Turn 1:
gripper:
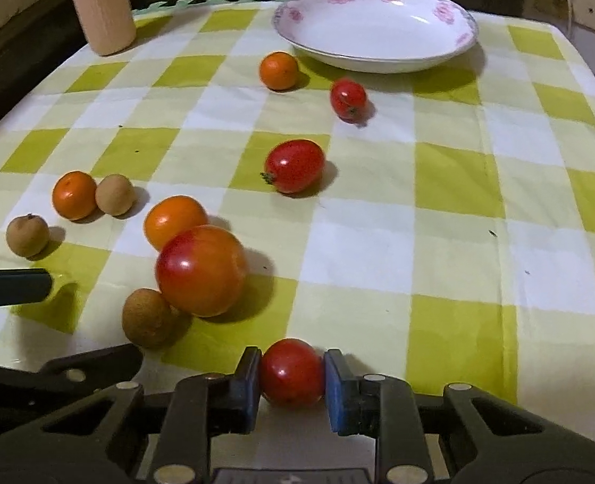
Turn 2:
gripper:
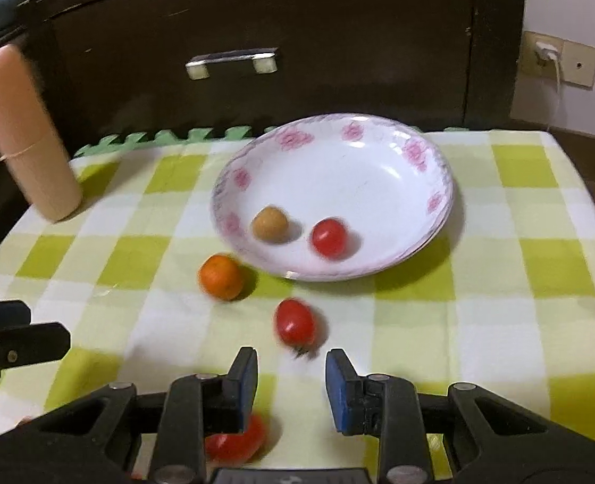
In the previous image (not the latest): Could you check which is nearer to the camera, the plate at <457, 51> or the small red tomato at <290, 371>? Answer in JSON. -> {"value": "small red tomato"}
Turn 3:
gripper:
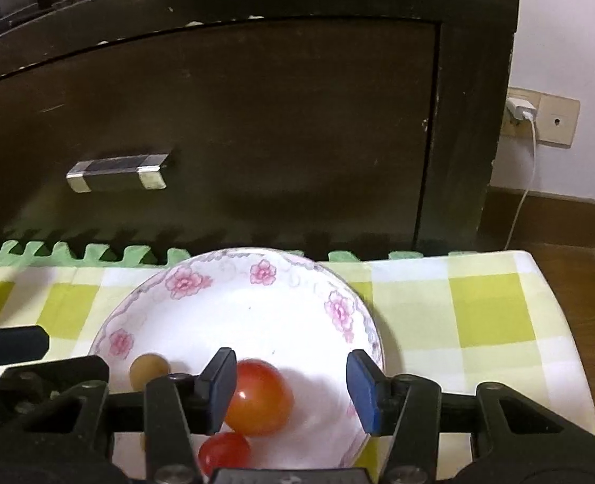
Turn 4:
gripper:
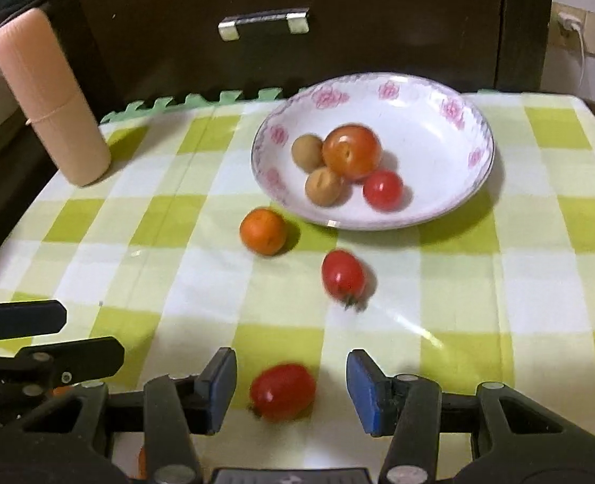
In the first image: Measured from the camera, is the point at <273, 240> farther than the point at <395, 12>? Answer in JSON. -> {"value": false}
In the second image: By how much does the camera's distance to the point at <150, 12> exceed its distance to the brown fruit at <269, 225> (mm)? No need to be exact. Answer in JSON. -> {"value_mm": 59}
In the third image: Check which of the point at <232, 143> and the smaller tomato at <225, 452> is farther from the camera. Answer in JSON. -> {"value": "point at <232, 143>"}
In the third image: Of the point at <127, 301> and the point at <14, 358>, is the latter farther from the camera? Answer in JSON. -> {"value": false}
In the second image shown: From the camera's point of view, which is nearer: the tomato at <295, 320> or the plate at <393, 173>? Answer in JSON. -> {"value": "tomato"}
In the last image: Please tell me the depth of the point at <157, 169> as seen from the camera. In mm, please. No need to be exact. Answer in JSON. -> {"value_mm": 362}
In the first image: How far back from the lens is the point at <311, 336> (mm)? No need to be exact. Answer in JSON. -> {"value_mm": 180}
